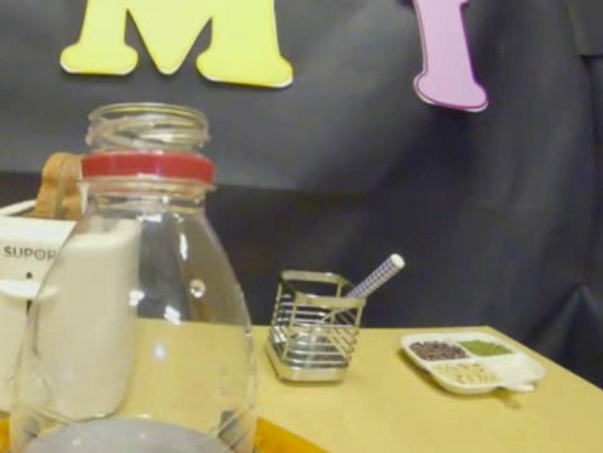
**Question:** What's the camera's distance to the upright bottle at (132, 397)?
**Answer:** Maybe 8.5 cm.

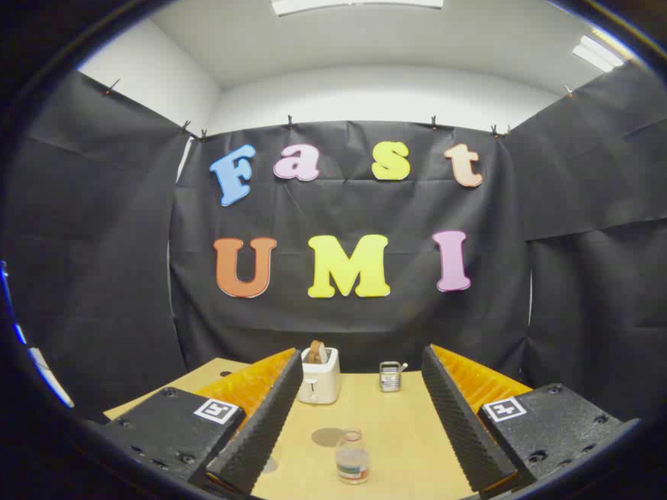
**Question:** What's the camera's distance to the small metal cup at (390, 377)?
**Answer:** Maybe 71.5 cm.

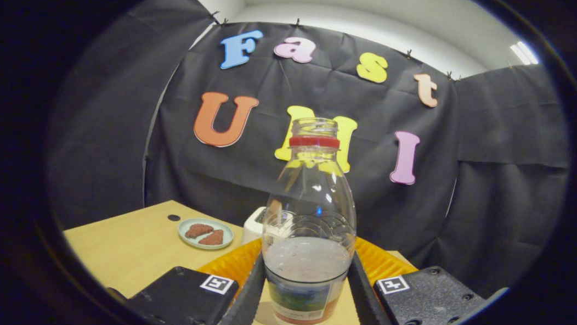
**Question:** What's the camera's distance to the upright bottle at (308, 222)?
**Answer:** Maybe 9.1 cm.

